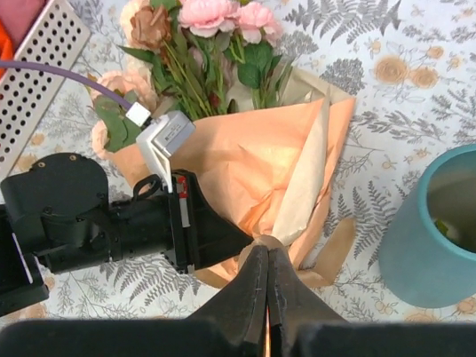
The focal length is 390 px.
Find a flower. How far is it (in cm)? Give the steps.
Pixel: (208, 9)
Edges: (178, 14), (235, 14)
Apparent size = 235 - 178 = 57 px
Real size ≈ 6.6 cm
Distance from the camera = focal length * real size / apparent size = 390 * 6.6 / 57 = 45.2 cm
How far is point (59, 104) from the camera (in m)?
0.577
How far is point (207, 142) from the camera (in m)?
0.417
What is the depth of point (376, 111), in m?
0.470
